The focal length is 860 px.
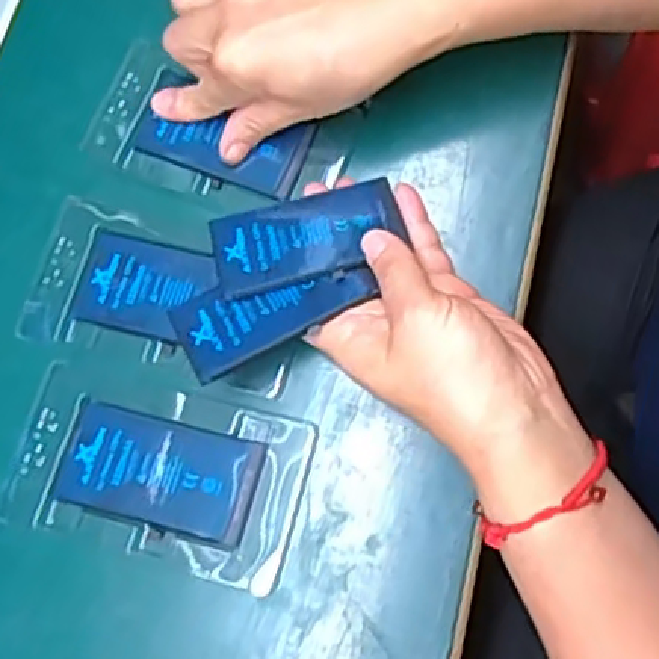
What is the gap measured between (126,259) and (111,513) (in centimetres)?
11.4

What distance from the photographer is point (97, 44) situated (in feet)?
1.480

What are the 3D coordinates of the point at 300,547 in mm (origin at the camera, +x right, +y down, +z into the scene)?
(-10, 92, 411)

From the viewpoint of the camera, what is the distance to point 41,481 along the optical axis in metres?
0.425

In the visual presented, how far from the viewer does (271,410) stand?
1.382 feet

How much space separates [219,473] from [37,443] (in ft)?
0.275

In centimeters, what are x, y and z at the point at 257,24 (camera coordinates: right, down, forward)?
(-3.1, -13.1, 36.2)

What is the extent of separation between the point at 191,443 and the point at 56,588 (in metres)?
0.080

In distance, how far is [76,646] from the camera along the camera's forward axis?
16.53 inches

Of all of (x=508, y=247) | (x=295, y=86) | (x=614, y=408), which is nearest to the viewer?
(x=295, y=86)

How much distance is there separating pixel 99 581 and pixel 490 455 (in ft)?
0.605

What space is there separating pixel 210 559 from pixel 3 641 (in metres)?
0.093

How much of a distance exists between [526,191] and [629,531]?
0.164 metres

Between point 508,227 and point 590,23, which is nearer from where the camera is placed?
point 590,23

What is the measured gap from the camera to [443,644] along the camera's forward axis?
40.1 cm

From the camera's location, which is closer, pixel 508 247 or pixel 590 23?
pixel 590 23

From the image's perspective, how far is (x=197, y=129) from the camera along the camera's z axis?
17.29 inches

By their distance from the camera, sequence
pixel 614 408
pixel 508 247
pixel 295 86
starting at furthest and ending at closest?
pixel 614 408 > pixel 508 247 > pixel 295 86

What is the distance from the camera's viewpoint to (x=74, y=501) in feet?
1.383

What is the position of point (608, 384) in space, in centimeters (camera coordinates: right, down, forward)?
(15.9, 3.0, 48.9)

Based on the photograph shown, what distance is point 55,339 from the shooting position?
1.420 feet

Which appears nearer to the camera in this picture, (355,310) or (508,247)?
(355,310)

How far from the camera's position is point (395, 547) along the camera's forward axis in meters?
0.408
